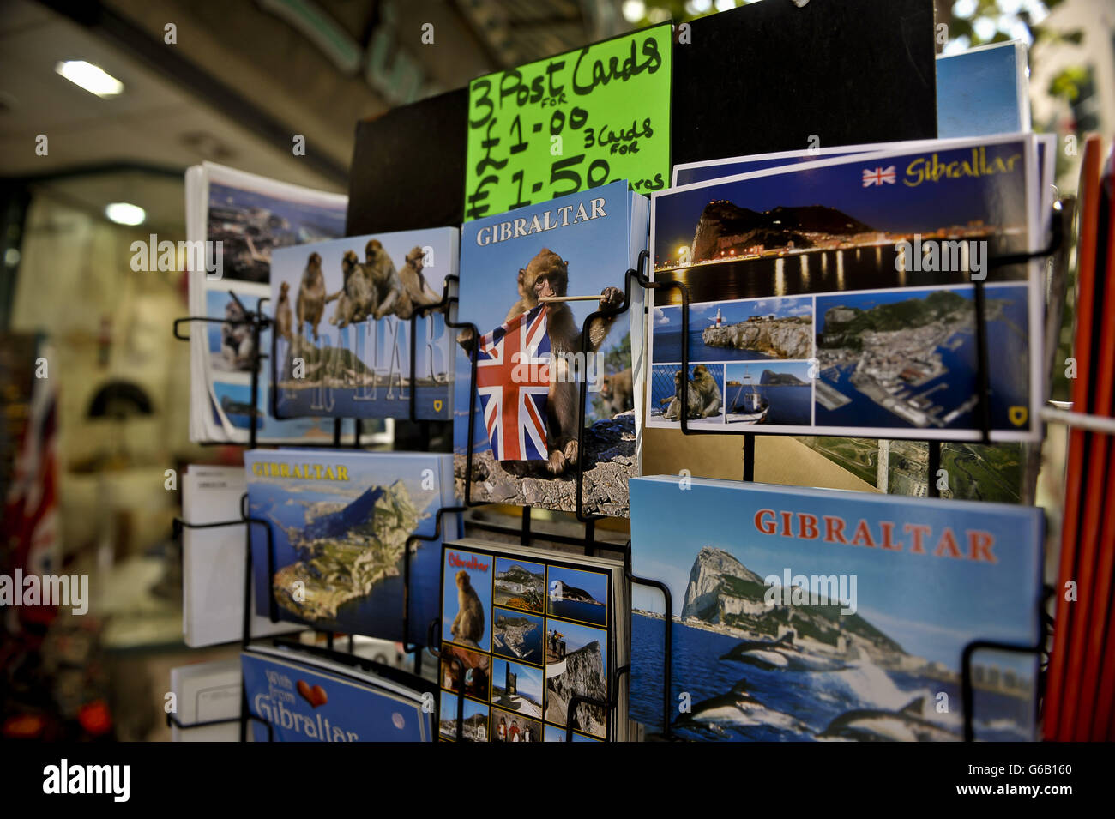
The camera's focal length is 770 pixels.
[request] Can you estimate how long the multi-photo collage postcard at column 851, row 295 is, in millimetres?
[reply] 140 mm
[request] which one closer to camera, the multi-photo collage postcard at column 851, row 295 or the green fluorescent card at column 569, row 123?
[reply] the multi-photo collage postcard
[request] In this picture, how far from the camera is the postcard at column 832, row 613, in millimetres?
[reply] 267 mm
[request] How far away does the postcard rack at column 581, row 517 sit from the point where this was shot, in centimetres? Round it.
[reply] 33 cm
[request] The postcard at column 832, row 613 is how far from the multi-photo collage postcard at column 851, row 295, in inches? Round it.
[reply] 4 in
